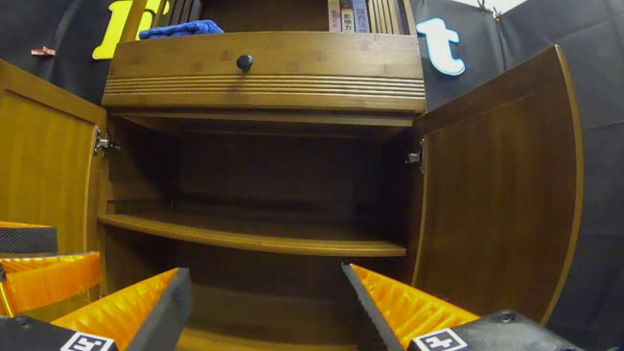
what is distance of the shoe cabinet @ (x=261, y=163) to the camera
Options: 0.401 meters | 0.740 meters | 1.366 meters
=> 0.740 meters
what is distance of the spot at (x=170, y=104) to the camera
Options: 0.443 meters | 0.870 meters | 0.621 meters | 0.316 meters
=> 0.443 meters
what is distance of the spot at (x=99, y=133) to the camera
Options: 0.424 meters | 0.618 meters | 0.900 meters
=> 0.424 meters
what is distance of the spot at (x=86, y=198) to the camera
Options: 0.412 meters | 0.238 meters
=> 0.412 meters
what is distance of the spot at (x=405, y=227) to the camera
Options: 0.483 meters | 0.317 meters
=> 0.483 meters
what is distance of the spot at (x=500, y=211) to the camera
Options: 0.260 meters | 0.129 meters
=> 0.260 meters
